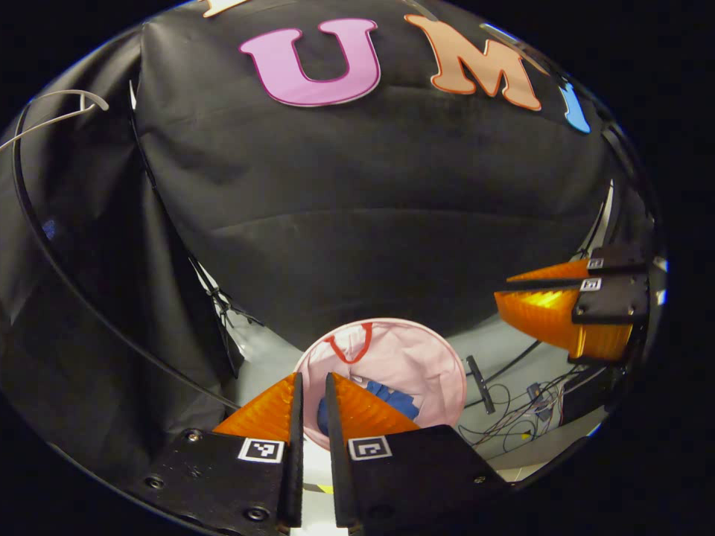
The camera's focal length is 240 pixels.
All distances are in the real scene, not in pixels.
The straight-line distance between the point at x=489, y=194 and the point at x=334, y=306 is 52 cm.
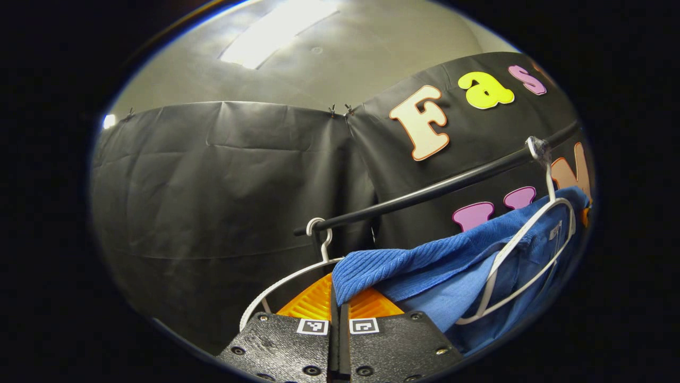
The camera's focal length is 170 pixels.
The straight-line distance between the point at x=283, y=288 and the point at x=326, y=214 is 27 cm.
